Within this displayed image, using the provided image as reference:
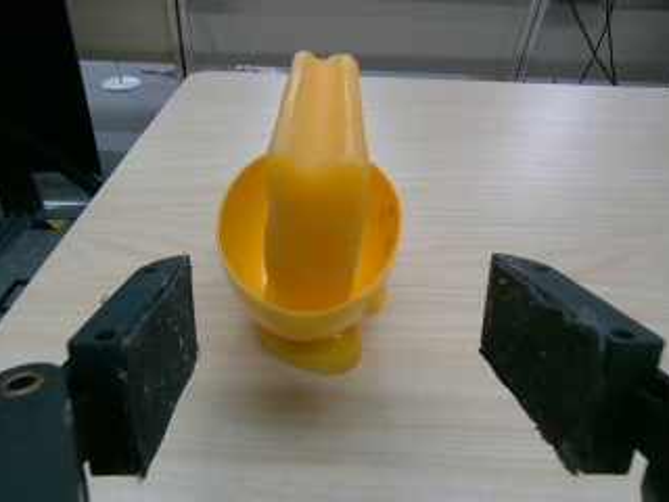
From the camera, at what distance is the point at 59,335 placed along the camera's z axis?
197 mm

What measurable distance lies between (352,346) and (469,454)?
6.1cm

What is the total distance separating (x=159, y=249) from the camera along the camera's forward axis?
0.251 meters

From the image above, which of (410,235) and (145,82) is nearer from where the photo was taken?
(410,235)

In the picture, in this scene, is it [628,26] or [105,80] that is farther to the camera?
[105,80]

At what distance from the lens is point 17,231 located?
4.097 ft

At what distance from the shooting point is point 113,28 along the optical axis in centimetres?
146.5

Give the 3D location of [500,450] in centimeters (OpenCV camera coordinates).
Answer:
(6.2, 7.5, 17.5)

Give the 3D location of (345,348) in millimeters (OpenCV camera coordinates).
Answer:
(5, 42, 196)

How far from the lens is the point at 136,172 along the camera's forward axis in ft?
1.040

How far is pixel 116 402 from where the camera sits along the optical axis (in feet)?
0.217

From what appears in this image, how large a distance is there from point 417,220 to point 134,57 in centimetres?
158.9

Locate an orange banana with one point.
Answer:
(316,176)

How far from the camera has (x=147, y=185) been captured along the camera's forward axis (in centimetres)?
30.4

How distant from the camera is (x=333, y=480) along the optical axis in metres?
0.160

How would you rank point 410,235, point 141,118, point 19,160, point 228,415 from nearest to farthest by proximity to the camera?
point 228,415
point 410,235
point 19,160
point 141,118

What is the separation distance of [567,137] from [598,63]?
4.443ft

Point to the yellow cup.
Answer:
[308, 327]

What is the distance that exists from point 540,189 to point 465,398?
0.647 ft
